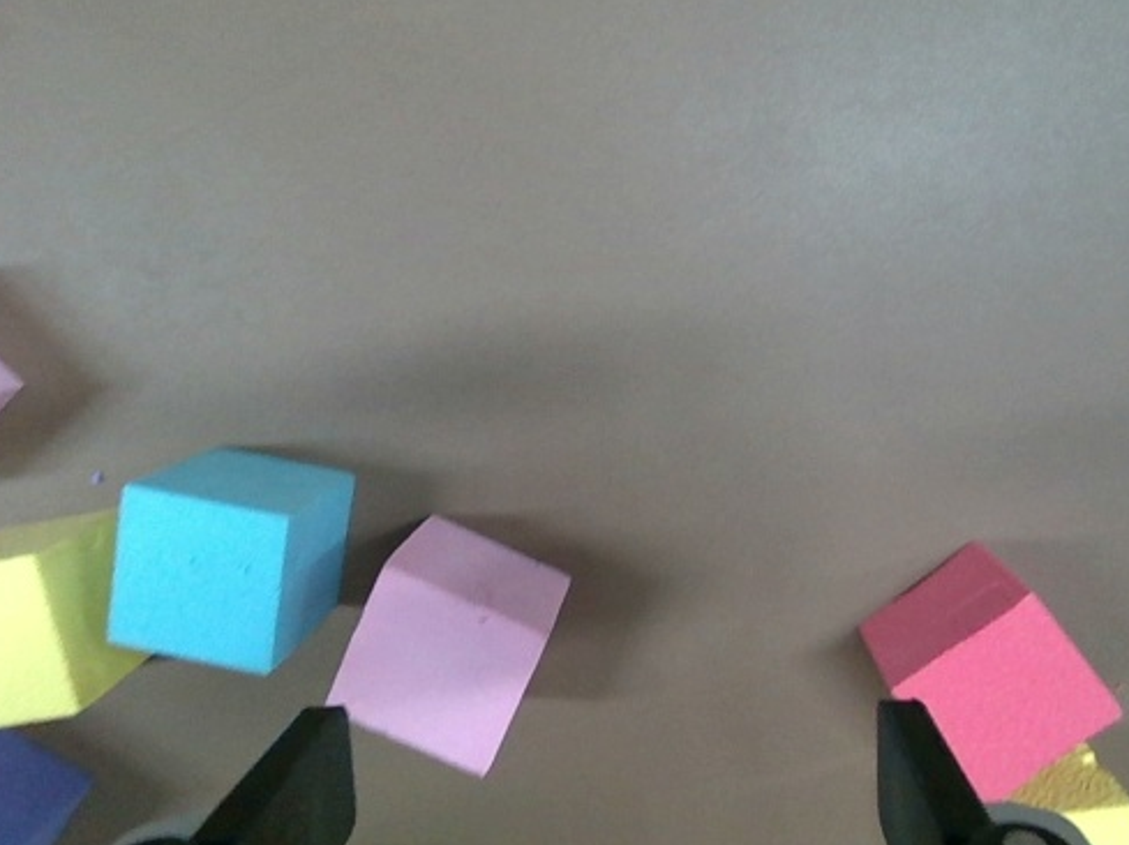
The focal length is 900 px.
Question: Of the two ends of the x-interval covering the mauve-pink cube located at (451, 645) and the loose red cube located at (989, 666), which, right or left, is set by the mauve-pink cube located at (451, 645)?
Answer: left

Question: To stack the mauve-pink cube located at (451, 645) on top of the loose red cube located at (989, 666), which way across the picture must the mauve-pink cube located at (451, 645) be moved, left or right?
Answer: right

